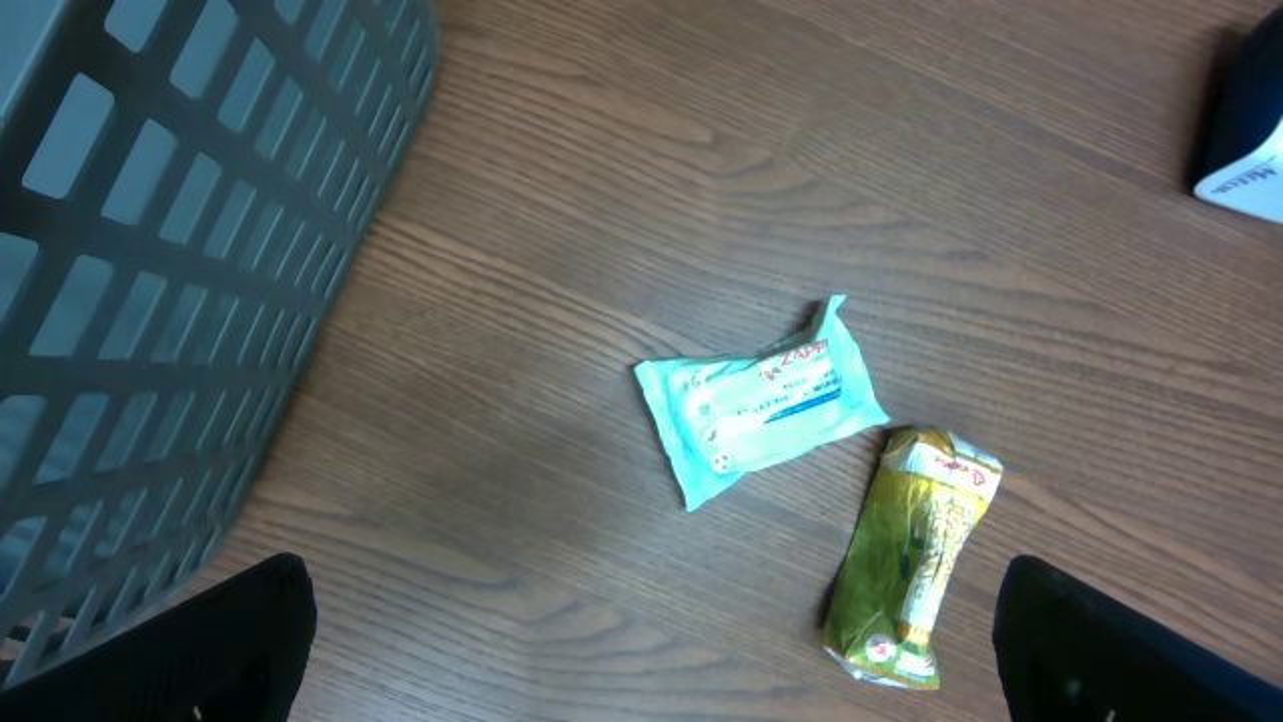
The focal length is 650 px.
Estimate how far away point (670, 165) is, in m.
0.383
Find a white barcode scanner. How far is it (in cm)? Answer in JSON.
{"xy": [1239, 171], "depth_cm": 38.0}
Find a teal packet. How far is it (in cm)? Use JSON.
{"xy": [746, 410], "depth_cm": 35.0}
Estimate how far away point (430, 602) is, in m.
0.359
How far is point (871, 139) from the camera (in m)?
0.396
